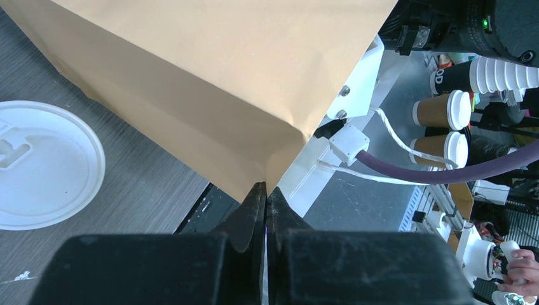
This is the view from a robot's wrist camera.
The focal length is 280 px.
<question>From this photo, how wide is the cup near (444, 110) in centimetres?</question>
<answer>7.2 centimeters</answer>
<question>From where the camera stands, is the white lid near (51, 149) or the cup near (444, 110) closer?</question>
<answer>The white lid</answer>
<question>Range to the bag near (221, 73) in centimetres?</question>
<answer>10.6 centimeters</answer>
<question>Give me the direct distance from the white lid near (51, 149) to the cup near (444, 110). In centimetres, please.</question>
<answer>69.8 centimeters</answer>
